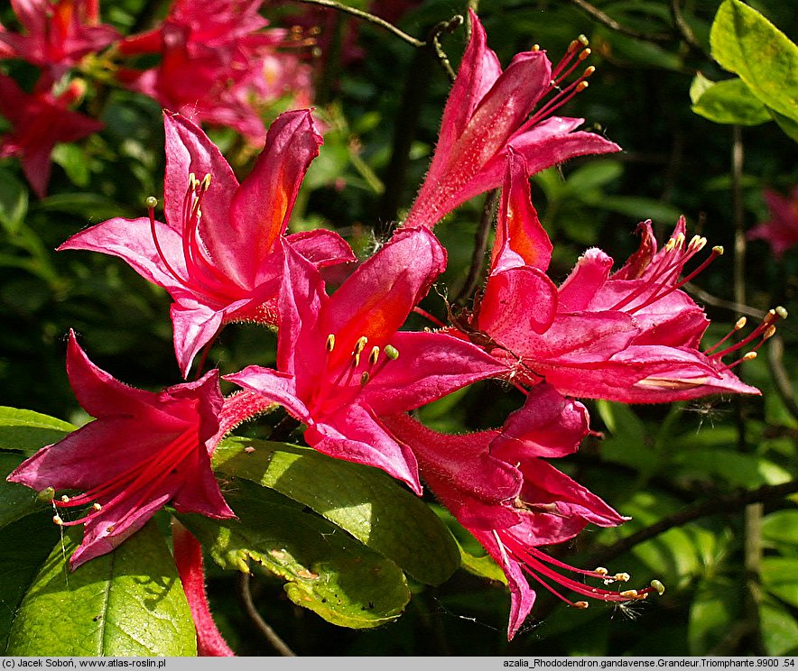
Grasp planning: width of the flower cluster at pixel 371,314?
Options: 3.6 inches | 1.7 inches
3.6 inches
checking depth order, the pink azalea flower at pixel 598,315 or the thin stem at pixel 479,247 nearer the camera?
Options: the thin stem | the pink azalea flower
the pink azalea flower
